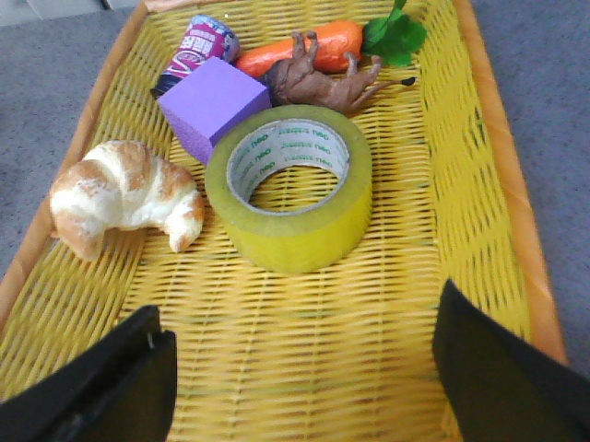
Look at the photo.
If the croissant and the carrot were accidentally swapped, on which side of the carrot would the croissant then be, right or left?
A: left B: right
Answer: B: right
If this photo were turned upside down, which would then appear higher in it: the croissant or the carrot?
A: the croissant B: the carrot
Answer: A: the croissant
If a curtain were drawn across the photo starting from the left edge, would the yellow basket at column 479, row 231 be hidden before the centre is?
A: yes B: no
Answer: B: no
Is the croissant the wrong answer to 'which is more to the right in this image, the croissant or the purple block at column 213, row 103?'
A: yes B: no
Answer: A: yes
